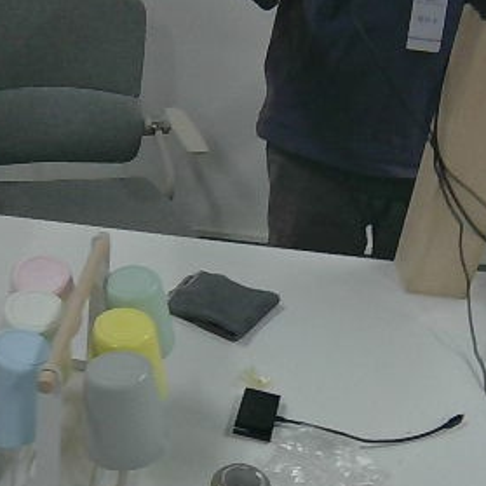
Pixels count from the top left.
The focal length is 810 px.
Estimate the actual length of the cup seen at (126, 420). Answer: I'd put the cup seen at (126, 420) at 0.101 m.
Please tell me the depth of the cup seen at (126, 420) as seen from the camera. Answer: It's roughly 0.661 m from the lens.
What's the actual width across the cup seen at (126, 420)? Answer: Maybe 0.066 m.
